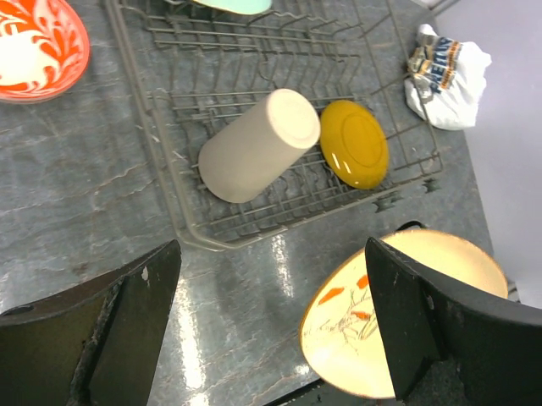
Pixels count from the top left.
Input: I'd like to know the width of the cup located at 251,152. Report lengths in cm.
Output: approx. 7.0 cm
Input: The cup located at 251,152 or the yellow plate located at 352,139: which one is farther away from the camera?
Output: the yellow plate
